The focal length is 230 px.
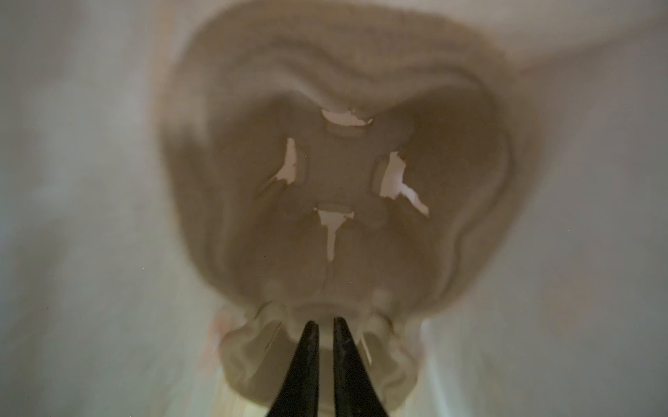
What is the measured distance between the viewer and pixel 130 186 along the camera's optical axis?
17.3 cm

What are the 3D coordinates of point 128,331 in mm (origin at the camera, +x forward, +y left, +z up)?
(189, 159, -99)

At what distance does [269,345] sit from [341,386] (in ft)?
0.32

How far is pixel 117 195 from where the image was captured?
174mm

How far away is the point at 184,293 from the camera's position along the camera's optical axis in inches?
7.37

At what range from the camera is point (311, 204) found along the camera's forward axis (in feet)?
0.54

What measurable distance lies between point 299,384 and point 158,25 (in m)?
0.20

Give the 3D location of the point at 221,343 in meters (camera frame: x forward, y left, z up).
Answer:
(0.152, 0.068, -0.087)

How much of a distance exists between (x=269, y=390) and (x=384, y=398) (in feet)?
0.24

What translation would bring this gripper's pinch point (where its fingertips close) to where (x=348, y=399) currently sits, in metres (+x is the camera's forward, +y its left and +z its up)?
(-0.036, -0.005, 0.004)

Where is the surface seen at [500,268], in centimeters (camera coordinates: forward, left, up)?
(17.5, -13.1, -4.7)

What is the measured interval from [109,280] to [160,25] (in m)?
0.18

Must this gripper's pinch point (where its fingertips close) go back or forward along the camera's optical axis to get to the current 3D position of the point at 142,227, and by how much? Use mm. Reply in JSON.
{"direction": "forward", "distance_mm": 83}

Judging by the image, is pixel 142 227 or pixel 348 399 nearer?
pixel 348 399

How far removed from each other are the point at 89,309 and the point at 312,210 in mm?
189

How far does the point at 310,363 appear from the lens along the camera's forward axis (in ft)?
0.23

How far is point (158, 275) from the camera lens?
18.5cm

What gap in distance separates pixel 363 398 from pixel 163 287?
0.19 metres

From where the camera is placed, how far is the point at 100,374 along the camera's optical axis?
0.19 m

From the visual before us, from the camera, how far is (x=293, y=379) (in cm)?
6.5

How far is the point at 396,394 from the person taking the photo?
15.1 centimetres
